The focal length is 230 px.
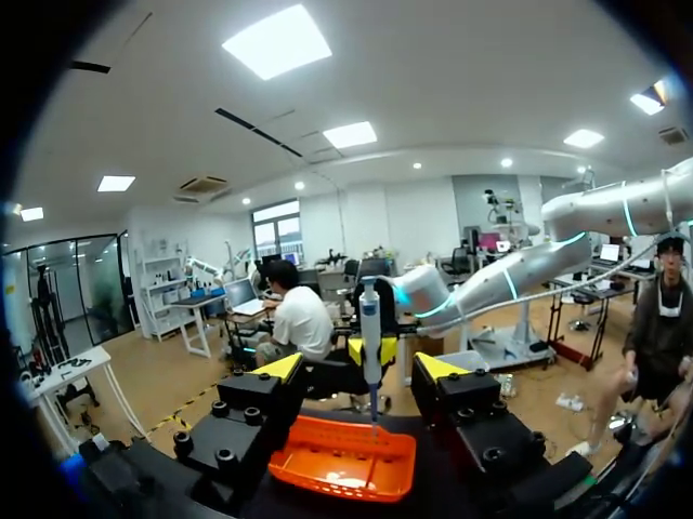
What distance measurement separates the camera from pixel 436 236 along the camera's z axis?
4.824 meters

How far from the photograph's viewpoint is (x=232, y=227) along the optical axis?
531.3 centimetres

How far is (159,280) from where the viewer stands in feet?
10.282

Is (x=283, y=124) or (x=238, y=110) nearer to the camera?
(x=238, y=110)

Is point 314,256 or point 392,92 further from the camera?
point 314,256

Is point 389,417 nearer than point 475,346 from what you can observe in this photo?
Yes

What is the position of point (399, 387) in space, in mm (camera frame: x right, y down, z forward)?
(346, 988, 1737)

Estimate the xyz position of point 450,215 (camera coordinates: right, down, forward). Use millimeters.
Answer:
(2064, -1215, 4711)

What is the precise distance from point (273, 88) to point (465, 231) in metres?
4.550

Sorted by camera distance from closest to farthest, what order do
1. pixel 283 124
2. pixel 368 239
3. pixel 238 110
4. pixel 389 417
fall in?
pixel 389 417 < pixel 238 110 < pixel 283 124 < pixel 368 239

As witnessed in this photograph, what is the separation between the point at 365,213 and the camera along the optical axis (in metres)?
4.988

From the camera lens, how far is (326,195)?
16.994 feet

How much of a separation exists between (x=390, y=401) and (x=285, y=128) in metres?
2.926

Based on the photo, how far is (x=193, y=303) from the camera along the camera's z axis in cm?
235.8

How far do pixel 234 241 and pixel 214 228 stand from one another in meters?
0.710

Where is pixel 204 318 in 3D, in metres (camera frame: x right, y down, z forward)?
(-3.233, 1.012, 3.984)

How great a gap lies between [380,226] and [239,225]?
3786 millimetres

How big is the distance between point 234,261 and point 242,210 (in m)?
3.081

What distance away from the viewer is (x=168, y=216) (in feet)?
11.140

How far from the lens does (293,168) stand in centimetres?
358.7

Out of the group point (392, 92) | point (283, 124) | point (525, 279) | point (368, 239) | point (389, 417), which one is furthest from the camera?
point (368, 239)

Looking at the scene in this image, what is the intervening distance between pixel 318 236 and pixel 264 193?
164.9cm

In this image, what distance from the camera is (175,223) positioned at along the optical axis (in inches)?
141.59
